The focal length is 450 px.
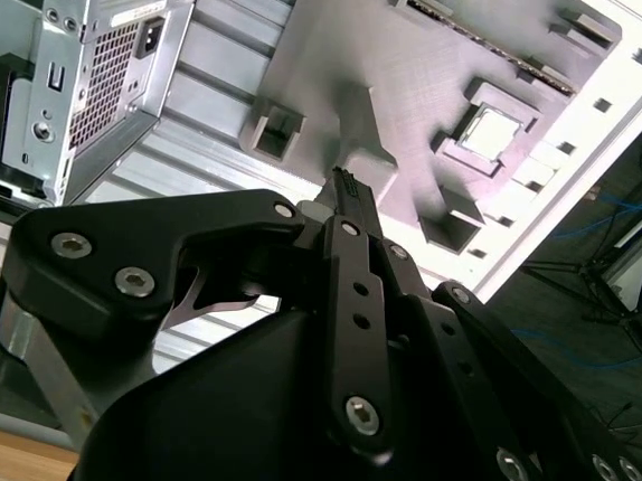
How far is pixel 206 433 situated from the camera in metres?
0.06

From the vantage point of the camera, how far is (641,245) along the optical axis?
4.141 ft

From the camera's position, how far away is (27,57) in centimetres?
18.0

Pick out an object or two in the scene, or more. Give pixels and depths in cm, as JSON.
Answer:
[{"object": "grey fixture tray", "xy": [336, 40], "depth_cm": 31.7}]

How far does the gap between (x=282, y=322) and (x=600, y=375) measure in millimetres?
2055

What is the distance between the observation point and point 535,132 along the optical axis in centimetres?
35.1

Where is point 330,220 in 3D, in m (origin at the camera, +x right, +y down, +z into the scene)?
(0.003, -0.006, 0.127)

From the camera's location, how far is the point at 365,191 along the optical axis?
0.535 feet

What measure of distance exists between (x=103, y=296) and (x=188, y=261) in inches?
1.10

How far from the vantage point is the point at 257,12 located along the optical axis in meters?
0.31

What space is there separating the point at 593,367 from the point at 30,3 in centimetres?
202.8

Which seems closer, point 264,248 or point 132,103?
point 264,248

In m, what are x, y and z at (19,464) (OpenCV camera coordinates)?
(-0.605, 0.451, 0.882)

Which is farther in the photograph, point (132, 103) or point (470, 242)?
point (470, 242)

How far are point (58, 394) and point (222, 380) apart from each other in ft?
0.10

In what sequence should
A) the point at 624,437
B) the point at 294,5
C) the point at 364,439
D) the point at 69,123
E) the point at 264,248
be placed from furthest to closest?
the point at 624,437
the point at 294,5
the point at 69,123
the point at 264,248
the point at 364,439

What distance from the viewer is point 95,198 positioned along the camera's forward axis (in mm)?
400

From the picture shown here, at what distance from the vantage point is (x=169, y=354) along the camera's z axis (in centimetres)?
50.7
